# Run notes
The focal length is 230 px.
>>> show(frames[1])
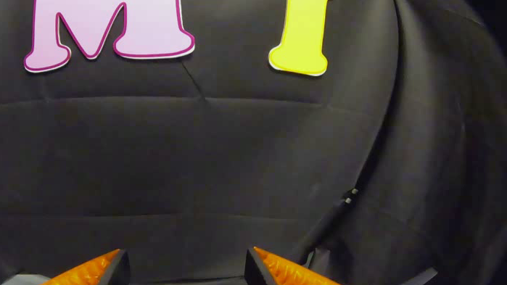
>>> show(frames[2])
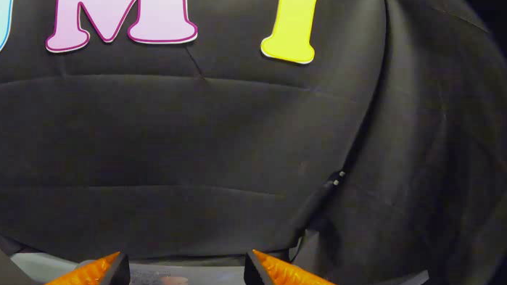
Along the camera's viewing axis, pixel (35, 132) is 13.6 in out.
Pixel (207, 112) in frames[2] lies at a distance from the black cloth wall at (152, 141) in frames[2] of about 5.3 in.
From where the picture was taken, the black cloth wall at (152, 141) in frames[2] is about 17.9 in away.
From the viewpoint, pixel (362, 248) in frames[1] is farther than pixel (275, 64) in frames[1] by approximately 3.9 in.
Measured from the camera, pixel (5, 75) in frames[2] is 10.3 in away.
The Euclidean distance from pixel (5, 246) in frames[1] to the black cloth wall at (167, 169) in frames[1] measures 28.3 in.
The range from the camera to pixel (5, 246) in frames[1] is 14.0 in.
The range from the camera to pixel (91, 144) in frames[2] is 16.1 in.
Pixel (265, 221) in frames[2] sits 24.8 in from the camera.
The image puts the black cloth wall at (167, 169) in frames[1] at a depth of 19.9 in.
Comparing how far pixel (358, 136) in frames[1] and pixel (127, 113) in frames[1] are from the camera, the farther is pixel (358, 136) in frames[1].
